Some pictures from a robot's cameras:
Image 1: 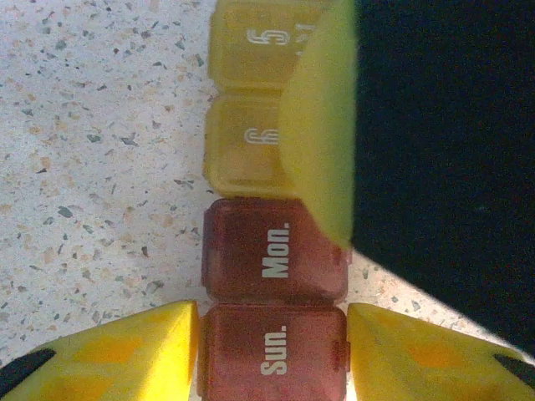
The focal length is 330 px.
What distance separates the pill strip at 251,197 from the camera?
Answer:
~8.8 cm
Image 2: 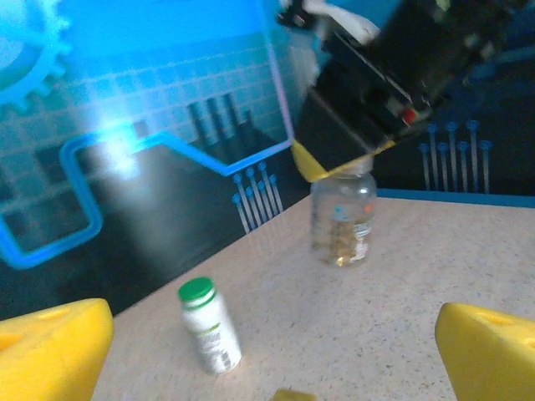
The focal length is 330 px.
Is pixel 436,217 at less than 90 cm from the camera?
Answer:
Yes
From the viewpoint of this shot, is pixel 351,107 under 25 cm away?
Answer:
Yes
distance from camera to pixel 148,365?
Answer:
~41.6 cm
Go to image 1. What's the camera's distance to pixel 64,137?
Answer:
~10.9 cm
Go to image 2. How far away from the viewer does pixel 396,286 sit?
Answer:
~43.2 cm
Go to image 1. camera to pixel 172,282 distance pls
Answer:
~10.8 cm
